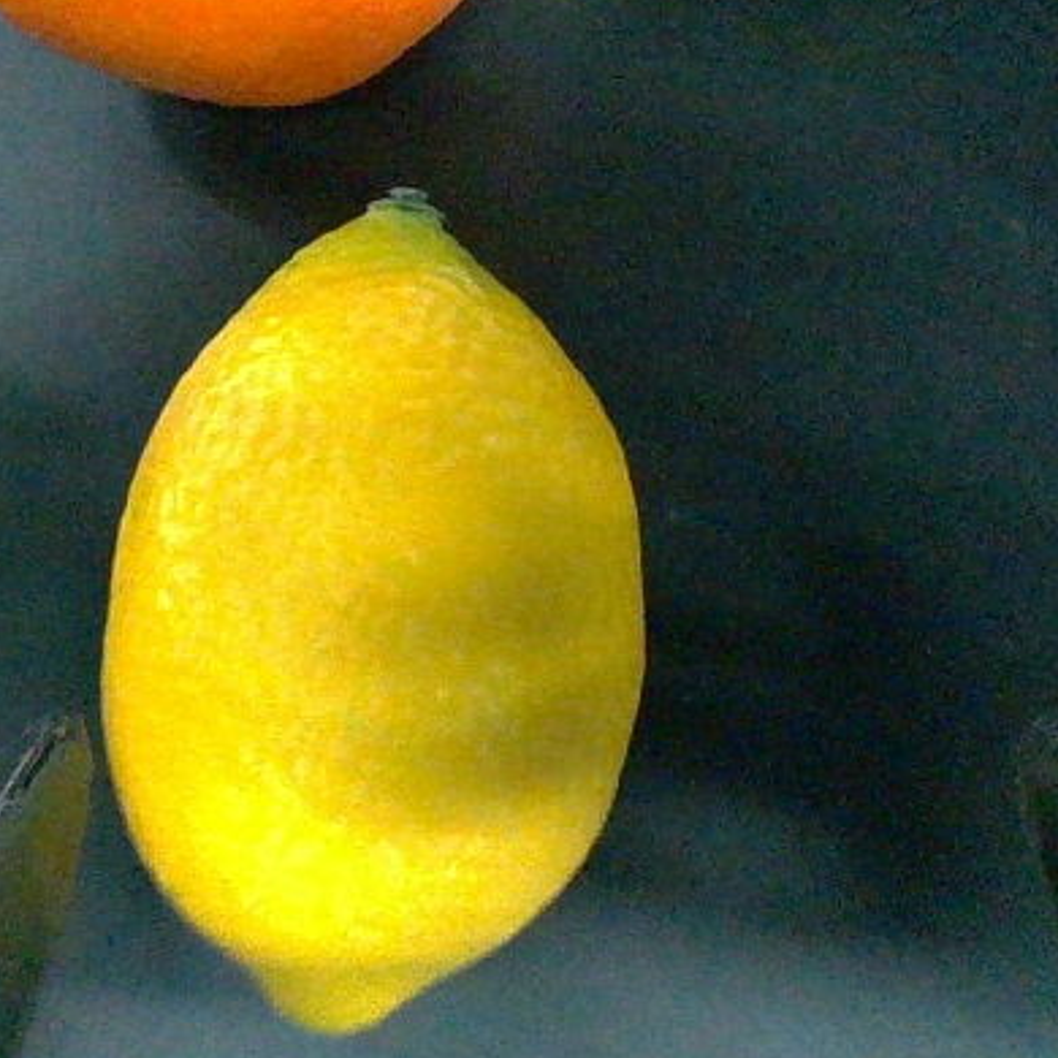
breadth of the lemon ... 7.0 cm.
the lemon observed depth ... 10.4 cm.
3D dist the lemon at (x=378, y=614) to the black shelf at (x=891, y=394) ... 11.1 cm.
